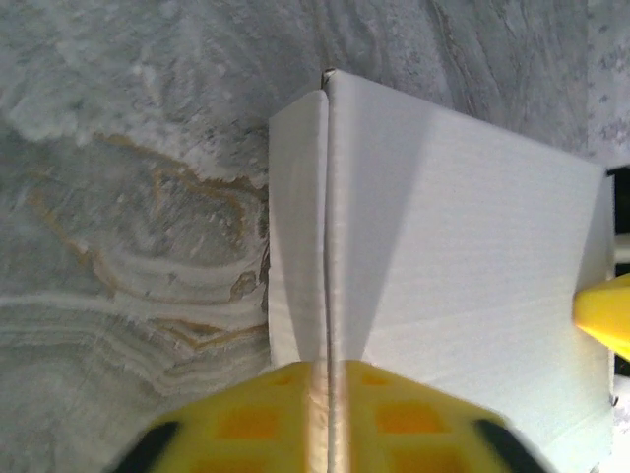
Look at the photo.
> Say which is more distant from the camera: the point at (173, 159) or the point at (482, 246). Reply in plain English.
Between the point at (482, 246) and the point at (173, 159), the one that lies farther from the camera is the point at (482, 246).
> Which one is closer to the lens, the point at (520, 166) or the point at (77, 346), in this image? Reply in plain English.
Of the point at (520, 166) and the point at (77, 346), the lower depth value goes to the point at (77, 346).
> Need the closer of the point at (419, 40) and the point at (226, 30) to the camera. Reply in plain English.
Between the point at (419, 40) and the point at (226, 30), the one more in the foreground is the point at (226, 30).
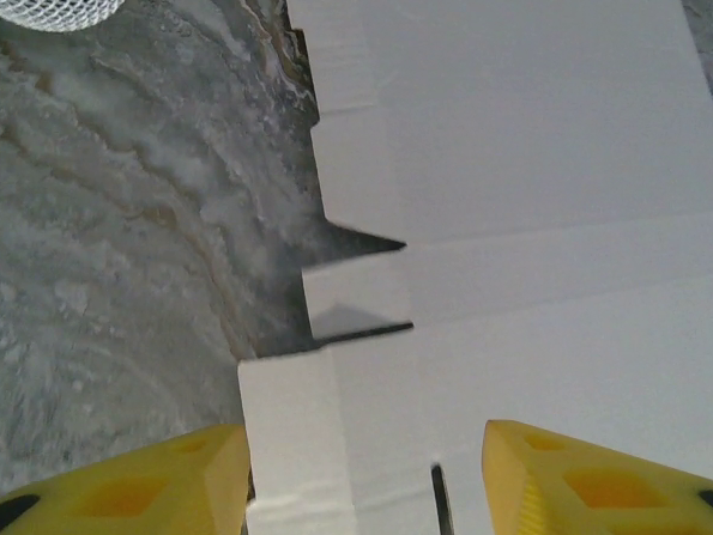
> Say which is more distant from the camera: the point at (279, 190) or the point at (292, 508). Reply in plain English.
Between the point at (292, 508) and the point at (279, 190), the one that lies farther from the camera is the point at (279, 190).
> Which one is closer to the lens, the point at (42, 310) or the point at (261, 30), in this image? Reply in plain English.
Of the point at (42, 310) and the point at (261, 30), the lower depth value goes to the point at (42, 310).
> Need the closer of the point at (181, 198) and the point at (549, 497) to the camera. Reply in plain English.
Between the point at (181, 198) and the point at (549, 497), the one more in the foreground is the point at (549, 497).
